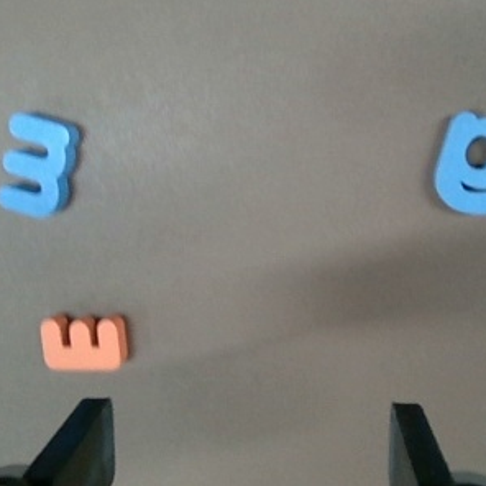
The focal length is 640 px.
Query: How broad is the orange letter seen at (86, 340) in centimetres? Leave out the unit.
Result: 2.2
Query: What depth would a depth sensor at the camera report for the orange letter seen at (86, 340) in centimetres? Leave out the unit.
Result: 24.4
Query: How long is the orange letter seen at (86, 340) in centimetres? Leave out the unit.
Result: 3.5
